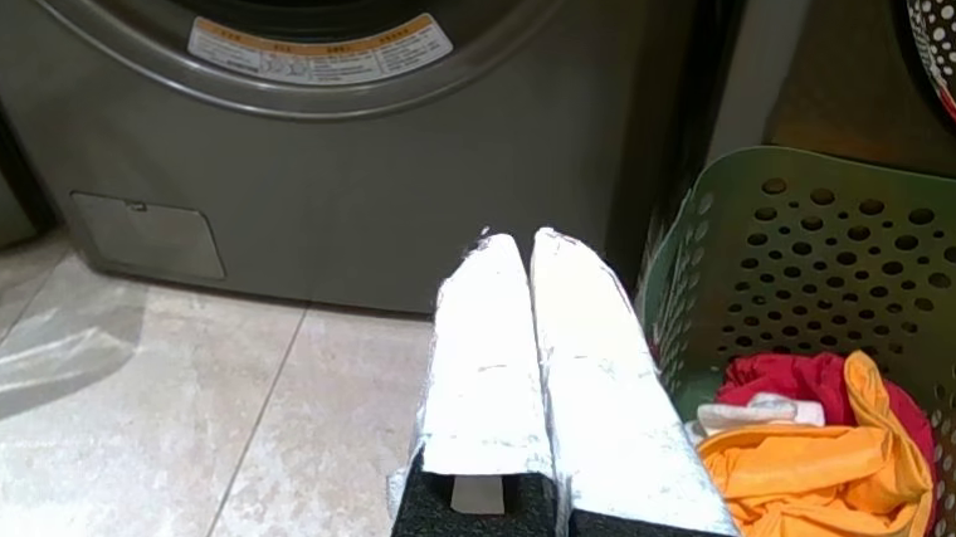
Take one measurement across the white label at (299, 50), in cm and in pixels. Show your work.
Actual span: about 25.5 cm
Edge pixels: (190, 53), (452, 47)
Span in the image = sqrt((452 - 190)^2 + (53 - 47)^2) = 262 px
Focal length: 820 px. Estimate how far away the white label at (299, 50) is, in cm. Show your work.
Depth = focal length * actual span / span in the image = 820 * 25.5 / 262 = 79.8 cm
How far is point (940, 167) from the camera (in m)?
0.649
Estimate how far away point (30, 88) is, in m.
0.819
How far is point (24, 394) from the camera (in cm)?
93.3
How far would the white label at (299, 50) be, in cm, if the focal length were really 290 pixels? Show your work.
Depth = focal length * actual span / span in the image = 290 * 25.5 / 262 = 28.2 cm
